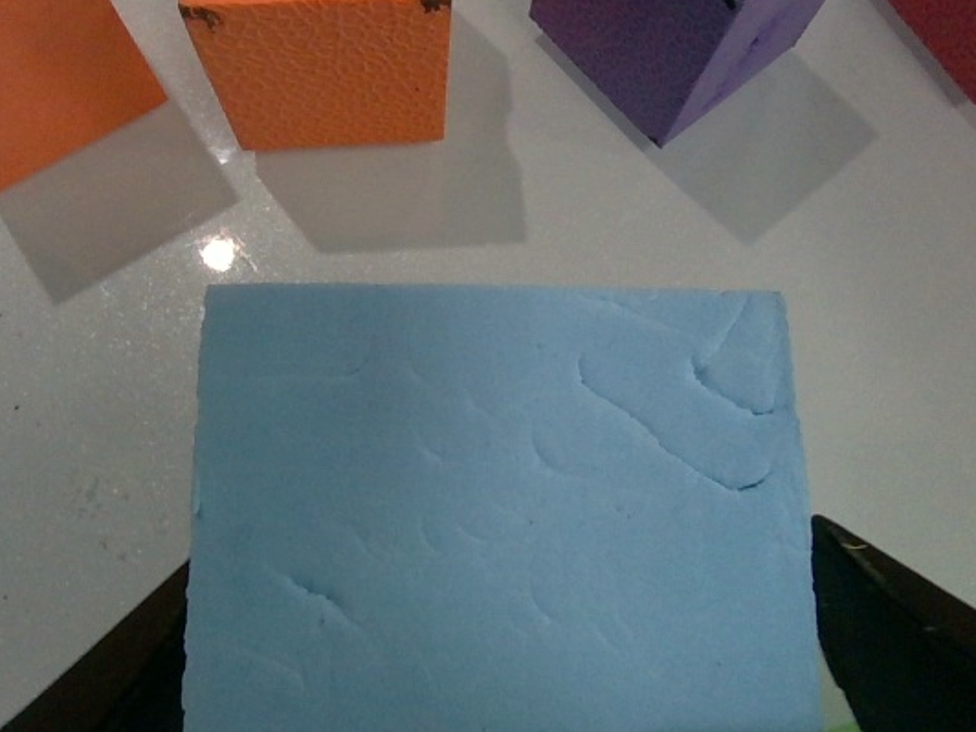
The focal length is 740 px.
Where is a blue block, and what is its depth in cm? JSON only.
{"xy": [501, 551], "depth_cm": 7.0}
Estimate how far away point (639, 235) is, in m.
0.216
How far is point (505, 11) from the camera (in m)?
0.233
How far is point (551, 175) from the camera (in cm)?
22.0
